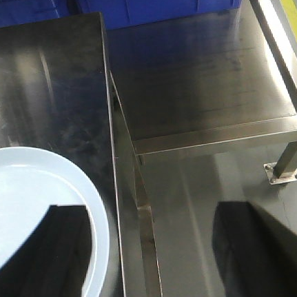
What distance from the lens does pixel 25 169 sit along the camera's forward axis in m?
0.31

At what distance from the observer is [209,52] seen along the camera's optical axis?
905 mm

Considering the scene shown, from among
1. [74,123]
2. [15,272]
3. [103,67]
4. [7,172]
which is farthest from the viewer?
[103,67]

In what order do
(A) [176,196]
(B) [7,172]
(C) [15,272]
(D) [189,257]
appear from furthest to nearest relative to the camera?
(A) [176,196] → (D) [189,257] → (B) [7,172] → (C) [15,272]

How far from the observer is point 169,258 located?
102.8 centimetres

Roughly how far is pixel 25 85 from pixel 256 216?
0.32 meters

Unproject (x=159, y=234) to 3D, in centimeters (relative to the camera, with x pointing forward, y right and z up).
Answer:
(106.2, 3.4, -26.1)

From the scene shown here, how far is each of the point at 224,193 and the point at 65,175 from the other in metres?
0.87

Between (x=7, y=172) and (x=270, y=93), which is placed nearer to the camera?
(x=7, y=172)

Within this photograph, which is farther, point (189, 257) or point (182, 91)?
point (189, 257)

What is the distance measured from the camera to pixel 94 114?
0.34 m

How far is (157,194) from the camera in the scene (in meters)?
1.12

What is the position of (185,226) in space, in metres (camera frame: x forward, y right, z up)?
(1.066, 0.112, -0.239)

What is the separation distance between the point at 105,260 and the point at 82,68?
20.7 cm

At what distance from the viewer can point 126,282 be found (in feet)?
0.93

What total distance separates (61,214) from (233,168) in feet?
3.53

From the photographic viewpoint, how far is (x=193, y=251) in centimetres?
103.3

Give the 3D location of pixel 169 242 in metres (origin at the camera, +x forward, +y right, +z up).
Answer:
(1.049, 0.062, -0.282)

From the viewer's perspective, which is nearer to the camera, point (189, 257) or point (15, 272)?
point (15, 272)

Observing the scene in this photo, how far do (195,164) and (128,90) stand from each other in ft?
1.33

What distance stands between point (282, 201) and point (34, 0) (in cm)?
88.6

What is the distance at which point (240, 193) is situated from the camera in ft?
3.60

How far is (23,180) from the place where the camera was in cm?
30.6
